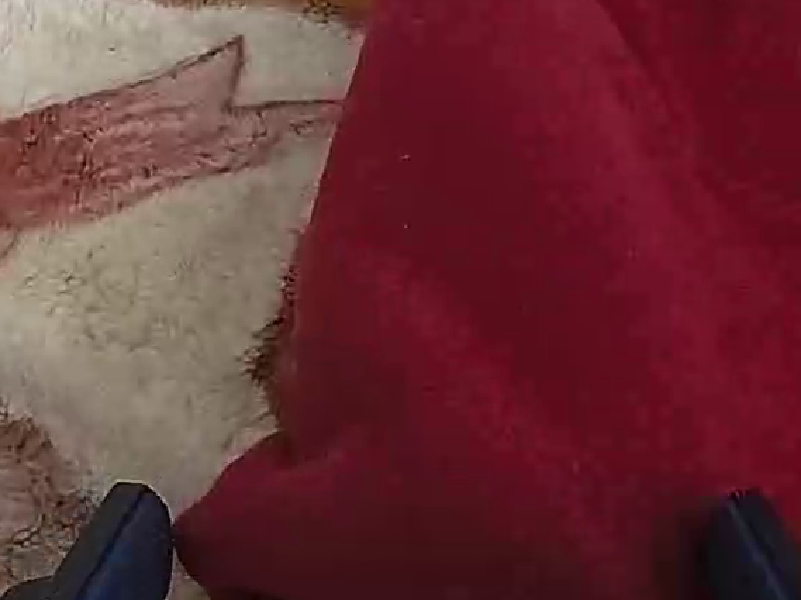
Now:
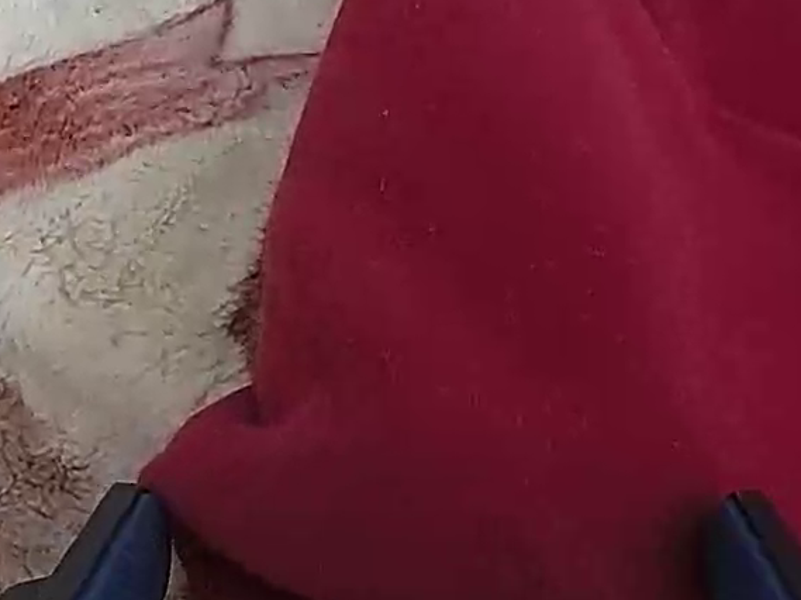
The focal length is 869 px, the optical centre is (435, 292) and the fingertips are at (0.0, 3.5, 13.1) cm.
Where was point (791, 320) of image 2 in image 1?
[784, 374]
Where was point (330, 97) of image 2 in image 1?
[350, 150]
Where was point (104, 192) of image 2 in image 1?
[126, 235]
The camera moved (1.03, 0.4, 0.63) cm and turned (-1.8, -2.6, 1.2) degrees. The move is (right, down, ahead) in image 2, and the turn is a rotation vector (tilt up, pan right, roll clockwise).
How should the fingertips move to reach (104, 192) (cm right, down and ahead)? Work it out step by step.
Same point in image 1: (126, 235)
Lens distortion: noticeable, but triangulation still works here
Without the rotation = (126, 235) rotated by (1.8, 2.6, -1.2) degrees = (168, 215)
Disparity in x = 168 - 104 = 64 px
Pixels from centre = 168 - 435 = -267 px
Depth = (focal length * move right - pixels from centre * move ahead) / disparity = (869 * 1.03 - (-267) * 0.63) / 64 = (895.07 - (-168.21)) / 64 = 1063.28 / 64 = 16.6 cm
Right of the camera ≈ -6.7 cm
Down from the camera ≈ -2.0 cm
From the fingertips = (right, down, depth) - fingertips = (-6.7, -2.0, 16.6) - (0.0, 3.5, 13.1) = (-6.7, -5.5, 3.5) cm
Between the fingers? no
